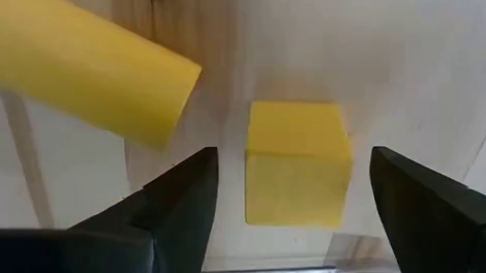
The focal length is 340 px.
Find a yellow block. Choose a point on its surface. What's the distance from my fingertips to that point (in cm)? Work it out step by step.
Where the fingertips would meet: pixel (292, 162), depth ≈ 10.9 cm
Yellow block: pixel (16, 35), depth ≈ 8.4 cm
Forward = object depth - fingertip depth = 8.4 - 10.9 = -2.5 cm
Right of the fingertips ≈ -7.2 cm
Down from the fingertips ≈ -3.6 cm
Distance = sqrt(forward^2 + right^2 + down^2) = sqrt((-2.5)^2 + (-7.2)^2 + (-3.6)^2) = 8.4 cm
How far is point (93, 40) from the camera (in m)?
0.088
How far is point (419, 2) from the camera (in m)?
0.099
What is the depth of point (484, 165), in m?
0.128
